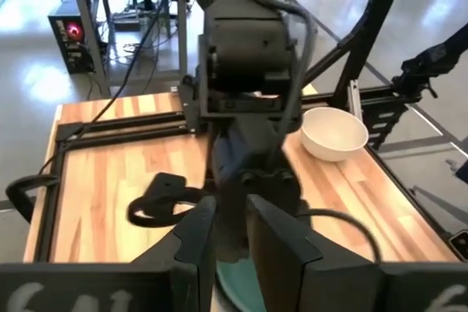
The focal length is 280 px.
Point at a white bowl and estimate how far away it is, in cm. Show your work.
Pixel: (334, 131)
Endpoints: (300, 134), (367, 134)
Size in the image = 367 - 300 = 67 px
Real size ≈ 15.5 cm
Distance from the camera = focal length * real size / size in the image = 280 * 15.5 / 67 = 64.8 cm
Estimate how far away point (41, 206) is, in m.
0.559
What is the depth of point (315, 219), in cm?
56.2
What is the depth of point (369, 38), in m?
0.628
